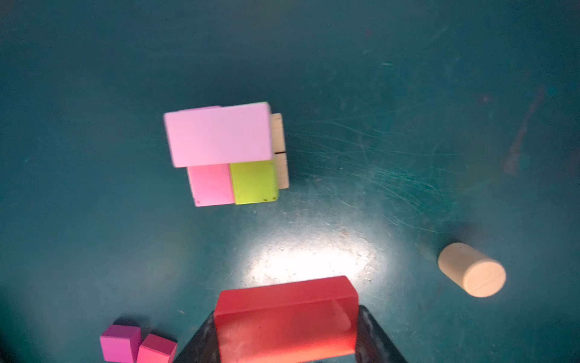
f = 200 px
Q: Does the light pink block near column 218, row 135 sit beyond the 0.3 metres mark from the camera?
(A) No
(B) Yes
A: A
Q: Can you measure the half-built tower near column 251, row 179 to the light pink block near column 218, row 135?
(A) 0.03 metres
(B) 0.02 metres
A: A
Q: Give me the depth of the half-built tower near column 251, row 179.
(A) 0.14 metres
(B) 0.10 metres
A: A
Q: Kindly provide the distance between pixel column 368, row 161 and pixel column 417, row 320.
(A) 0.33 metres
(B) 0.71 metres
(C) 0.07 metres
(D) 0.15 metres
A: D
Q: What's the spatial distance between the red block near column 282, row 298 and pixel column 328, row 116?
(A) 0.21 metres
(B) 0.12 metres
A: B
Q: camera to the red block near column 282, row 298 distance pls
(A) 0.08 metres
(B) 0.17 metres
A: A
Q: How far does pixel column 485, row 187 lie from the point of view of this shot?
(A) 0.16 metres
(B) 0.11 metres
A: A
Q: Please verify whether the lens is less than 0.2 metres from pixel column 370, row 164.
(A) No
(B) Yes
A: B
